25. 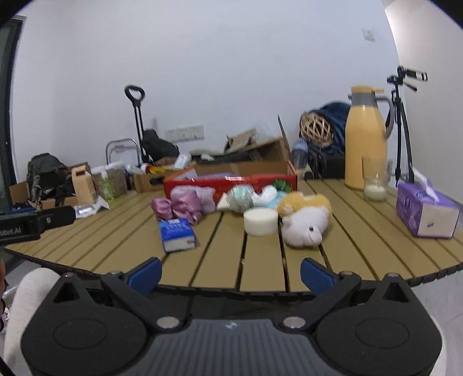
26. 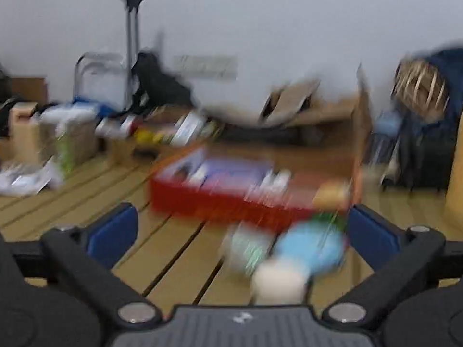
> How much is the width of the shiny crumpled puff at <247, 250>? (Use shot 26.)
57 mm wide.
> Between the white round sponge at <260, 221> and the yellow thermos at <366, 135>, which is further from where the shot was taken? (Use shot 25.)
The yellow thermos is the more distant one.
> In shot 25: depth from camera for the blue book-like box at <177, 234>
330 mm or so.
